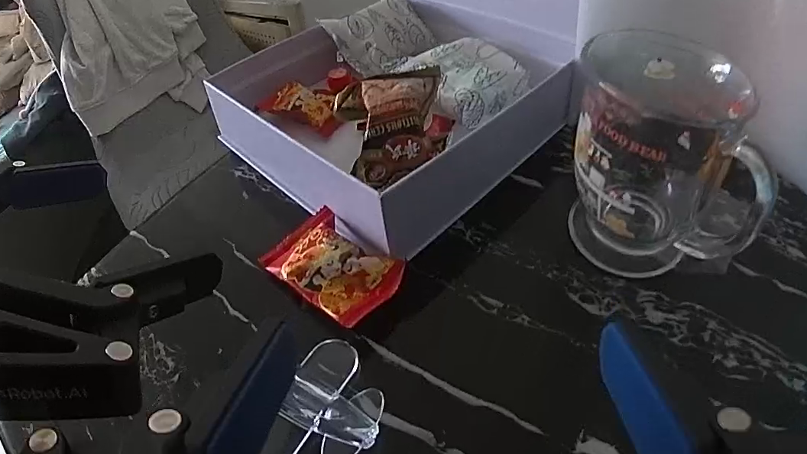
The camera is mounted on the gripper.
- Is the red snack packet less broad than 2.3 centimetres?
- no
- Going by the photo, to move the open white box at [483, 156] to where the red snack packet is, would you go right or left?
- left
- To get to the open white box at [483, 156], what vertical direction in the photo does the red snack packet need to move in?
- up
